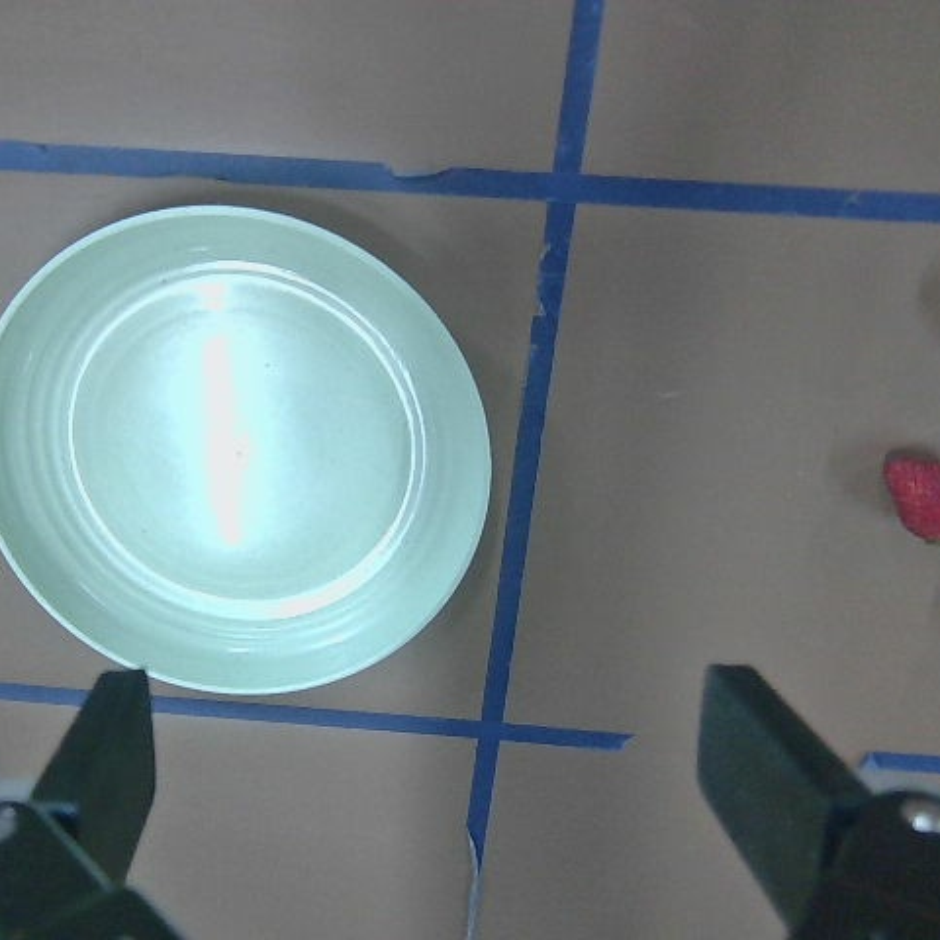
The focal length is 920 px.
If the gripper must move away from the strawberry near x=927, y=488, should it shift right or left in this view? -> left
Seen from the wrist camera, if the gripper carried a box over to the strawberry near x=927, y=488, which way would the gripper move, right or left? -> right
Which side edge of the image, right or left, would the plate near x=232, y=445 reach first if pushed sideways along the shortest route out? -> left
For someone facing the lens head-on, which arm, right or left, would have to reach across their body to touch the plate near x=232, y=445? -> left
